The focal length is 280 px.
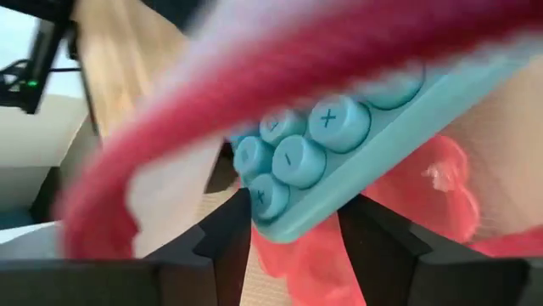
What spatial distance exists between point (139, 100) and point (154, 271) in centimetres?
32.2

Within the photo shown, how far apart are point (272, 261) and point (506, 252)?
0.129 meters

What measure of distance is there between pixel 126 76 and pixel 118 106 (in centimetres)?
4.2

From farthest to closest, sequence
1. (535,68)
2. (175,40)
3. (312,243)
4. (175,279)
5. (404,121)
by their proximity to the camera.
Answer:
(175,40)
(312,243)
(535,68)
(404,121)
(175,279)

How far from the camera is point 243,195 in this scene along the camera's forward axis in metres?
0.097

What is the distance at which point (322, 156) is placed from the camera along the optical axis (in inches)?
3.59

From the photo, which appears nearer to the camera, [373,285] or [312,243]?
[373,285]

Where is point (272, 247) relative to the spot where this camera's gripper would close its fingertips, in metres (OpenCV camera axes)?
(-0.009, 0.047, 0.083)

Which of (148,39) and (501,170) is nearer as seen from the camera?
(501,170)

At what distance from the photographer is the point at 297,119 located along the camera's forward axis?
0.100 m

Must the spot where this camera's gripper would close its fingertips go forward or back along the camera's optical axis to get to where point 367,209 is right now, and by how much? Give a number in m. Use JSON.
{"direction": "back", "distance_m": 0.025}

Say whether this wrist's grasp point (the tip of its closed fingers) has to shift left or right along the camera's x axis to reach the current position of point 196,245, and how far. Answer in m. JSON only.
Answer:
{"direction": "left", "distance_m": 0.028}

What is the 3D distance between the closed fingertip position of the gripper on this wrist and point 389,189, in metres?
0.063

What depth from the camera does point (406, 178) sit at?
0.139 meters

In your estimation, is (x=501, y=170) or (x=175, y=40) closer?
(x=501, y=170)

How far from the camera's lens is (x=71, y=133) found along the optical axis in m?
2.010

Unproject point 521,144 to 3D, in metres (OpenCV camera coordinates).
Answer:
(0.103, -0.004, 0.112)

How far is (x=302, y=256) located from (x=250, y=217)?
0.096m

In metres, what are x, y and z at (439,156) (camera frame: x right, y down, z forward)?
(0.080, 0.001, 0.130)

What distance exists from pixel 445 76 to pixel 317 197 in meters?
0.049

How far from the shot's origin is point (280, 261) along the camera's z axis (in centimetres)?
18.8

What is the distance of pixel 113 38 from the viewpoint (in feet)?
1.187

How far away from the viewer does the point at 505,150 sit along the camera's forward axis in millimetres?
115

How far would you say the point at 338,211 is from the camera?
104 millimetres

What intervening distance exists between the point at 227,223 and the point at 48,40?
599mm

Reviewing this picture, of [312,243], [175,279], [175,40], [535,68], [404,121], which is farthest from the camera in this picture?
[175,40]

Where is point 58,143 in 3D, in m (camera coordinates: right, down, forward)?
(-1.561, -0.081, 1.992)
